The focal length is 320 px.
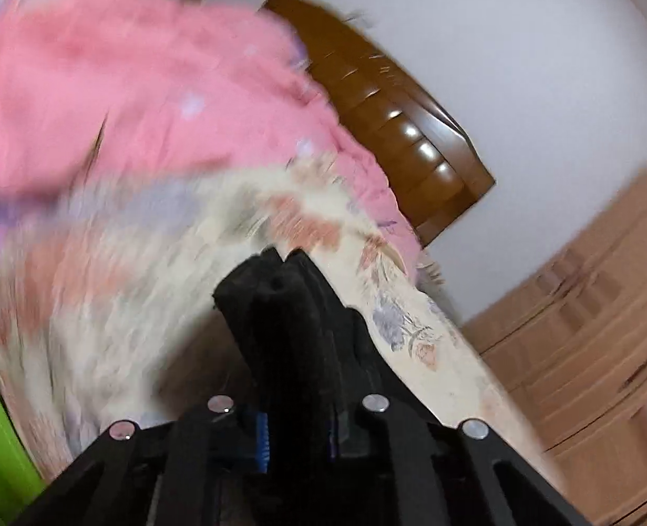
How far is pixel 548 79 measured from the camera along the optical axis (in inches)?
54.99

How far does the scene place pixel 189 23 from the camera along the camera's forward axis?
2.353 feet

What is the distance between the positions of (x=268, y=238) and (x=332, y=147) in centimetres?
98.7

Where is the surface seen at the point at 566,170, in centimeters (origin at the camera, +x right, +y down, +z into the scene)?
(150.7, -55.8, 152.7)

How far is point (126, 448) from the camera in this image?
0.06 meters

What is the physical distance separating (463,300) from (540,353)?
2.552 feet

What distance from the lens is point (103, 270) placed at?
0.381ft

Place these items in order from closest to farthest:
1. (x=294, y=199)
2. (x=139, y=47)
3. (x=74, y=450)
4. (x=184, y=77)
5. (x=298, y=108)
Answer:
1. (x=74, y=450)
2. (x=294, y=199)
3. (x=139, y=47)
4. (x=184, y=77)
5. (x=298, y=108)

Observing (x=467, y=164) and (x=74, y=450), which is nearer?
(x=74, y=450)

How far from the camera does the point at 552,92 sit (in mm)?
1415

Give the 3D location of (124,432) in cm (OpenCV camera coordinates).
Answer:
(-5.0, 4.3, 6.3)

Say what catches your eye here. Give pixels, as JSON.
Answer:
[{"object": "pants", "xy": [291, 314]}]

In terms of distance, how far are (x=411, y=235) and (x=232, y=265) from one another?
57.08 inches

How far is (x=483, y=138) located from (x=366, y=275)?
165.3 centimetres

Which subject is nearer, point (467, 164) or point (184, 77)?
point (184, 77)

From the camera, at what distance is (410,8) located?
1491 mm

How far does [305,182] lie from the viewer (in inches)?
17.16

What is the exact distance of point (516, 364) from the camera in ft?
4.22
